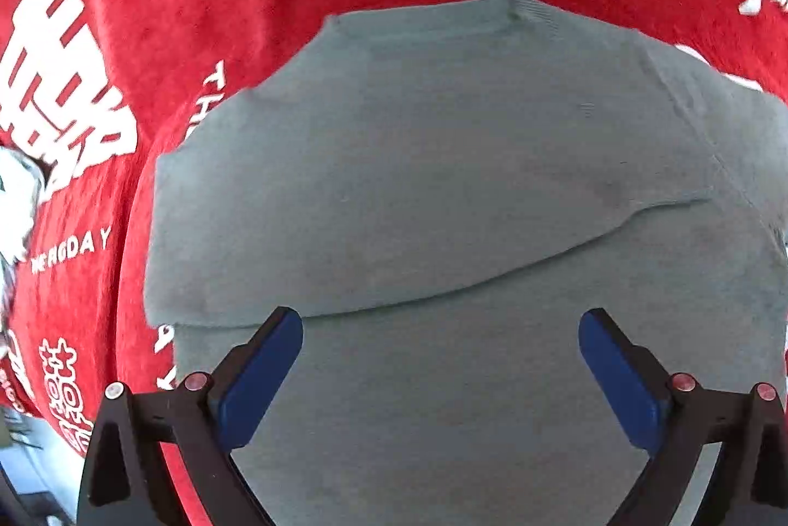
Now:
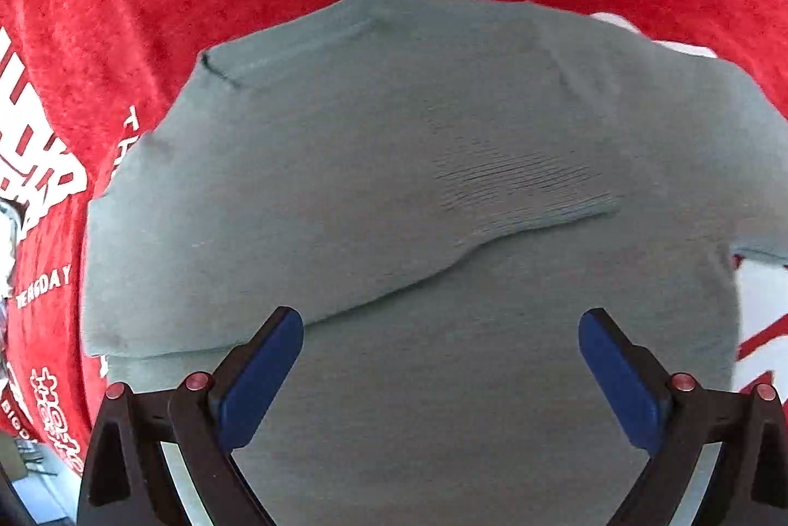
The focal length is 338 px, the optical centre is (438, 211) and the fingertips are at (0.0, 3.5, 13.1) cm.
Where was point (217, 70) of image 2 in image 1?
[352, 35]
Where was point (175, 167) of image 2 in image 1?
[276, 128]
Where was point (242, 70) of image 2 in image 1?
[379, 40]
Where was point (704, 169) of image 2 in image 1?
[761, 176]
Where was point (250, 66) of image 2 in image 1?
[389, 37]
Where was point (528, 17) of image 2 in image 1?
[639, 43]
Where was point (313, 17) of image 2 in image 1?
[461, 5]
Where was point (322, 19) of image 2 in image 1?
[468, 8]
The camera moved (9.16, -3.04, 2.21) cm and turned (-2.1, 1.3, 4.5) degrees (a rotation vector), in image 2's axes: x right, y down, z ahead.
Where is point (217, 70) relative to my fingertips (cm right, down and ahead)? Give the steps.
Same point in image 1: (352, 35)
Lens distortion: too large to triangulate
Depth ≈ 21.0 cm
Right of the camera ≈ -17.7 cm
Down from the camera ≈ -11.3 cm
From the fingertips = (right, down, depth) - fingertips = (-17.7, -11.3, 21.0) - (0.0, 3.5, 13.1) = (-17.7, -14.8, 7.9) cm
Would closing now pinch that exact spot? no
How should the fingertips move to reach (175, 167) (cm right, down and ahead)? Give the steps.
Same point in image 1: (276, 128)
Lens distortion: too large to triangulate
Depth ≈ 20.6 cm
Right of the camera ≈ -20.9 cm
Down from the camera ≈ -3.5 cm
From the fingertips = (right, down, depth) - fingertips = (-20.9, -3.5, 20.6) - (0.0, 3.5, 13.1) = (-20.9, -7.0, 7.5) cm
Would closing now pinch that exact spot? no
